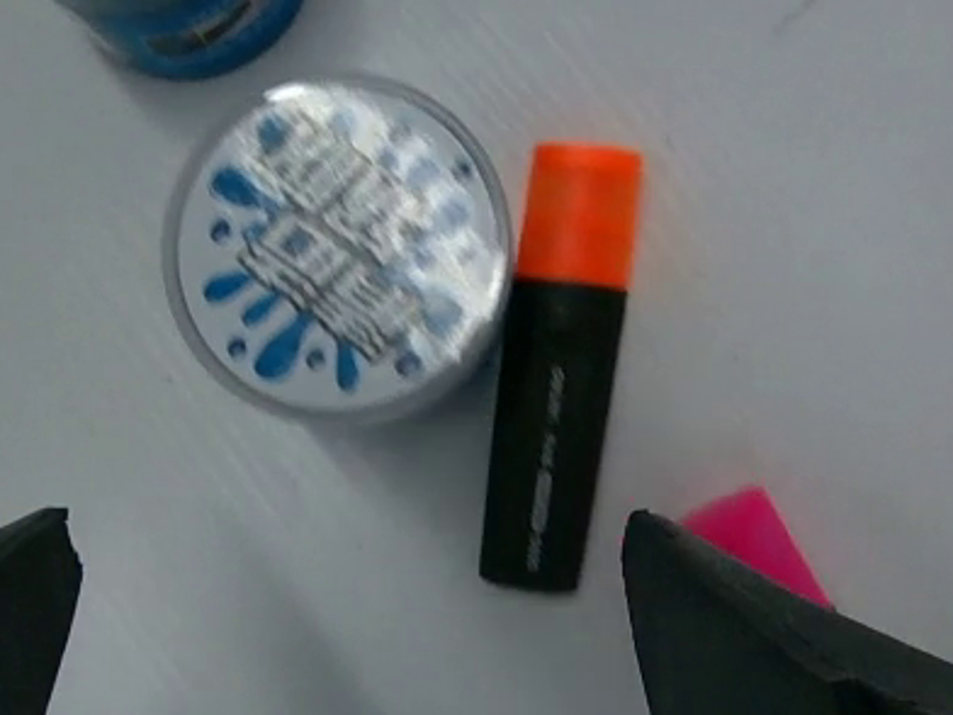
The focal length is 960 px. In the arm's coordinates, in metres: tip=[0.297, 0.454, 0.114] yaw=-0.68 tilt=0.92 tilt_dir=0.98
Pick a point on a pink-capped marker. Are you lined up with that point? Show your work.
Pink-capped marker: at (742, 526)
Where the gripper would land if it went straight down: (403, 504)
Gap right in the image: about 0.079 m
Gap up in the image: about -0.003 m
Image right, in the arm's axes = (cos(yaw), sin(yaw)) = (cos(-0.68), sin(-0.68)) = (0.778, -0.629)
Image up, in the arm's axes = (-sin(yaw), cos(yaw)) = (0.629, 0.778)
Move = gap right * image right + gap up * image up = 0.079 * (0.778, -0.629) + (-0.003) * (0.629, 0.778) = (0.060, -0.052) m
Target = tip + move = (0.297, 0.454) + (0.060, -0.052) = (0.357, 0.402) m
Length of the move = sqrt(0.060^2 + (-0.052)^2) = 0.079 m
Lined up (within 0.02 m)? 0.079 >= 0.02, so no
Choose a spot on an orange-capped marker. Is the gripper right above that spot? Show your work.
Orange-capped marker: at (582, 212)
Where the gripper would land if it went straight down: (403, 504)
Gap right in the image: about 0.043 m
Gap up in the image: about 0.067 m
Image right, in the arm's axes = (cos(yaw), sin(yaw)) = (cos(-0.68), sin(-0.68)) = (0.778, -0.629)
Image up, in the arm's axes = (-sin(yaw), cos(yaw)) = (0.629, 0.778)
Move = gap right * image right + gap up * image up = 0.043 * (0.778, -0.629) + 0.067 * (0.629, 0.778) = (0.076, 0.025) m
Target = tip + move = (0.297, 0.454) + (0.076, 0.025) = (0.373, 0.479) m
Length of the move = sqrt(0.076^2 + 0.025^2) = 0.080 m
Lined up (within 0.02 m)? 0.080 >= 0.02, so no
